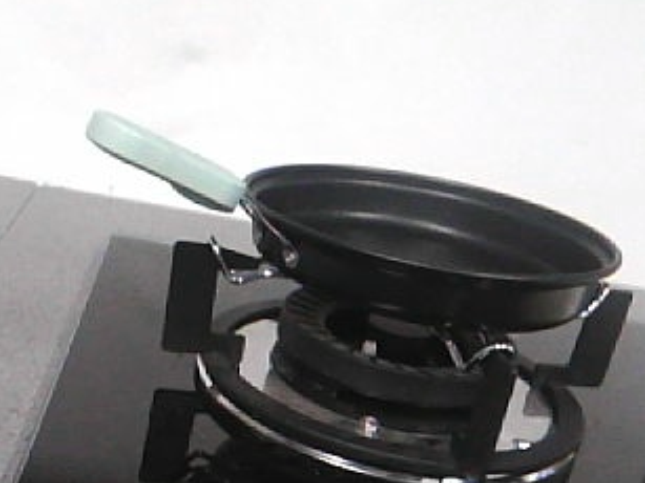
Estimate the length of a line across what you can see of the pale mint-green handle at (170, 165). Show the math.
Actual span ≈ 6.1 cm
Endpoints: (87, 124), (239, 200)
Span in pixels = √((239 - 87)² + (200 - 124)²) = 170 px
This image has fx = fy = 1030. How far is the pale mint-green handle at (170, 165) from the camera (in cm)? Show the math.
Depth = focal length · actual span / span in pixels = 1030 · 6.1 / 170 = 37.0 cm
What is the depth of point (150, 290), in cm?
56.6
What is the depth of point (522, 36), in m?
0.68
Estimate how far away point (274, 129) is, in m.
0.70
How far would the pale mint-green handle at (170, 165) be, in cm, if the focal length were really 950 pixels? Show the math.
Depth = focal length · actual span / span in pixels = 950 · 6.1 / 170 = 34.1 cm
